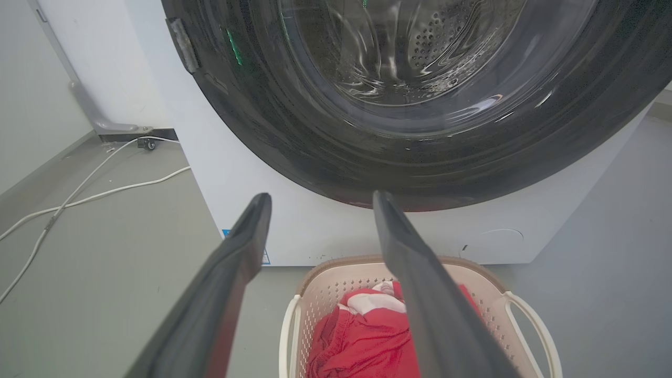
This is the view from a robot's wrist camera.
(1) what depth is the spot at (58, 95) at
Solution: 79.8 centimeters
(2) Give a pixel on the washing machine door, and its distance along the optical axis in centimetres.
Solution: (273, 137), 28.9 centimeters
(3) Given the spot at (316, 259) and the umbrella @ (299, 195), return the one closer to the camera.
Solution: umbrella not visible
